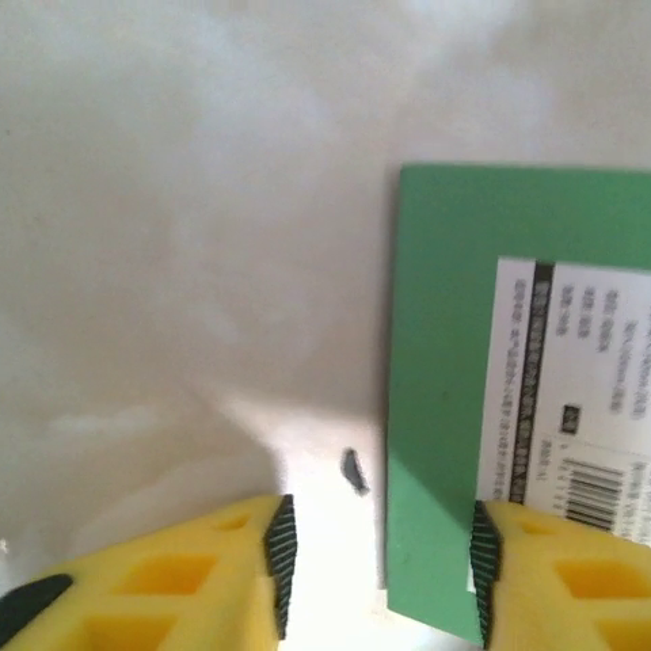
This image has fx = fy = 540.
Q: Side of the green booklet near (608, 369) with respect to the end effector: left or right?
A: Should be right.
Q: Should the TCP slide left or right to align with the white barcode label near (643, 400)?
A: Hmm, right.
